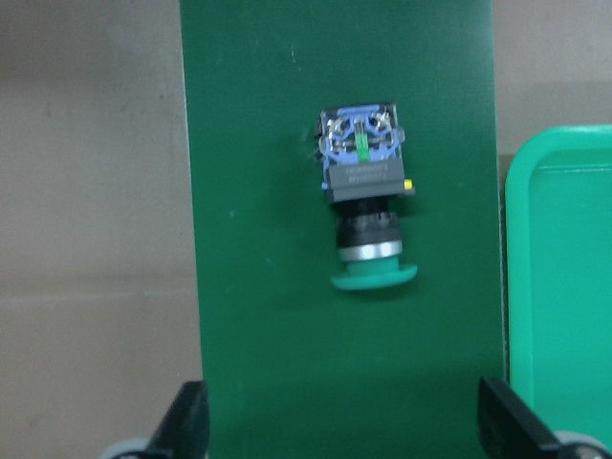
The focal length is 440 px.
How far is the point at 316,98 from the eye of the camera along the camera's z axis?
207mm

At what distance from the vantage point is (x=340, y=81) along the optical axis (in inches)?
8.15

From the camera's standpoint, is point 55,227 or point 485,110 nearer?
point 485,110

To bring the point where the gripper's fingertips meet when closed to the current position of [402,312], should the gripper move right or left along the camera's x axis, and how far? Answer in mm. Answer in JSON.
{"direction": "right", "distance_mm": 33}

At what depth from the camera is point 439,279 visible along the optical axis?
0.215 m

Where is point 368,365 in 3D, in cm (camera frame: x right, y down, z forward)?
(2.8, 6.8, 21.5)

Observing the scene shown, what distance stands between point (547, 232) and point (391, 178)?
6.16 inches

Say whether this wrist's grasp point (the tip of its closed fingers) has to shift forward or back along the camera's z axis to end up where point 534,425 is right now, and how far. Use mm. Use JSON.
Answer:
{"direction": "back", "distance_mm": 46}

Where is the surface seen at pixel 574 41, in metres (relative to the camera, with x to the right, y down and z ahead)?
(0.173, -0.122, 0.289)

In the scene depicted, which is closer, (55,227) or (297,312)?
(297,312)

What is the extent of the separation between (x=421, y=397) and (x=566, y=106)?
212 millimetres

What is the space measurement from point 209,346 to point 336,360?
61 mm

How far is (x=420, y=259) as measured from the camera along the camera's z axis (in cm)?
21.4

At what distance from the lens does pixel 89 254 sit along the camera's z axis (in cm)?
27.5

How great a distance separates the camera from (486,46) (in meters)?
0.211

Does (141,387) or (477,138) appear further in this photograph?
(141,387)

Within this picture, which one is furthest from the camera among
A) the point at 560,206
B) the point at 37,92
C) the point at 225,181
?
the point at 560,206

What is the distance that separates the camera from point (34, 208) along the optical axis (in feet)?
0.891

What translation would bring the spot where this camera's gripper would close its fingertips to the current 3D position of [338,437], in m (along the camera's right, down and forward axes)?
(0.002, 0.043, 0.056)

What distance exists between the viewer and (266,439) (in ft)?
0.697

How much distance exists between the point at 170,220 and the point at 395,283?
0.492 feet

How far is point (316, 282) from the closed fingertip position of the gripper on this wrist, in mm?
62

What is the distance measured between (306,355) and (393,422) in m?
0.055

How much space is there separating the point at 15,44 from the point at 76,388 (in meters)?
0.216

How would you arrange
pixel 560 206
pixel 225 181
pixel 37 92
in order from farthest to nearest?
pixel 560 206
pixel 37 92
pixel 225 181

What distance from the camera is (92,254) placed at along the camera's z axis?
275mm

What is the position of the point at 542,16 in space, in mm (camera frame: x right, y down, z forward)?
(151, -137, 287)
